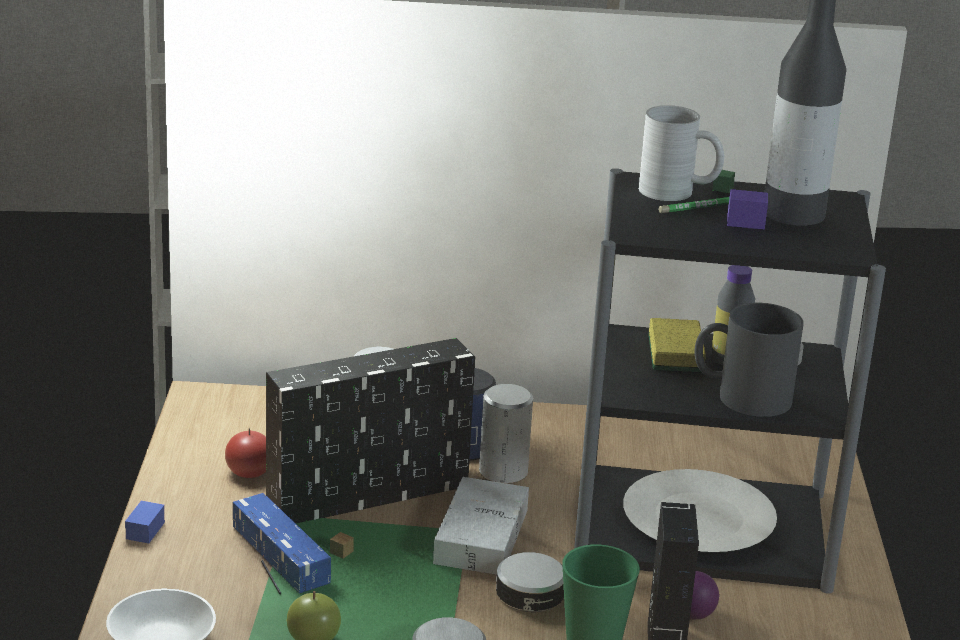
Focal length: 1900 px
- Relative to the camera, is the mug at (674, 153) nearer than the spot at (570, 162)?
- Yes.
- Give me the range from the camera to the box at (673, 572). No need to be exact. Say it as you would aloud.
- Two hundred fourteen centimetres.
- camera distance: the spot at (249, 389) less than the spot at (665, 631)?
- No.
- For this image, determine the depth of the cube at (724, 181). No need to be exact. Say it as you would aloud.
- Two hundred thirty-three centimetres.
- Along the viewing direction, how far away is the pencil at (694, 205)? No need to be exact. Say it as you would aloud.
- Two hundred twenty-nine centimetres.
- What's the difference between how far the spot at (22, 40) is and how far the spot at (137, 503) is from the camera? No need to be exact. Say it as you would aloud.
- Two hundred eighty-three centimetres.
- From where this photo was taken, how far away is the spot at (326, 379)? No need to be exact. Say it as you would aloud.
- Two hundred thirty-seven centimetres.
